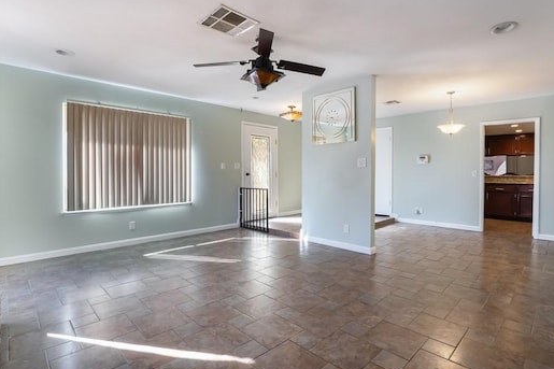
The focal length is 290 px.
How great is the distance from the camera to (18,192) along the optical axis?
4025mm

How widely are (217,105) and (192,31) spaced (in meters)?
3.15

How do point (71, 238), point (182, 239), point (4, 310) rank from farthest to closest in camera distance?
point (182, 239) > point (71, 238) > point (4, 310)

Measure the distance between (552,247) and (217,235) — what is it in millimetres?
5575

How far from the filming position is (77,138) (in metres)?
4.38

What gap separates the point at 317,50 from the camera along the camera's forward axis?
320 cm

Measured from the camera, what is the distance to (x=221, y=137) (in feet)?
19.8

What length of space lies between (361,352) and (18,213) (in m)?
4.50

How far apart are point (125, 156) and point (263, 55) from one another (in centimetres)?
320

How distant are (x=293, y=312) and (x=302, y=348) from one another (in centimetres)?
51

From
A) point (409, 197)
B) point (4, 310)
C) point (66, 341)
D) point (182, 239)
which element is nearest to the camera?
point (66, 341)

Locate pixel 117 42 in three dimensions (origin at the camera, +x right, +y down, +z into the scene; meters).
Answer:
(-1.65, -1.49, 3.11)

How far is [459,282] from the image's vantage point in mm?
3188

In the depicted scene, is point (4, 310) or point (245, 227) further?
point (245, 227)

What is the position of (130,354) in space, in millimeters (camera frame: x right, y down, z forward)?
(-979, 1141, 2078)

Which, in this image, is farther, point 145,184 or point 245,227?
point 245,227

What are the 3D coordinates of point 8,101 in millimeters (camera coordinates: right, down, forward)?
(-3427, -1069, 3905)

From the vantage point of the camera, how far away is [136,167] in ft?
16.3

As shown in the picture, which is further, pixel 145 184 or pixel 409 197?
pixel 409 197

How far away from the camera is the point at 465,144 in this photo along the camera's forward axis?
582 cm

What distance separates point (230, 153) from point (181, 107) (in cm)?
133

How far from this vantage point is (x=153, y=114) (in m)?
5.08

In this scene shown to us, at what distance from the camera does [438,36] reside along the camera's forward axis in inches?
110
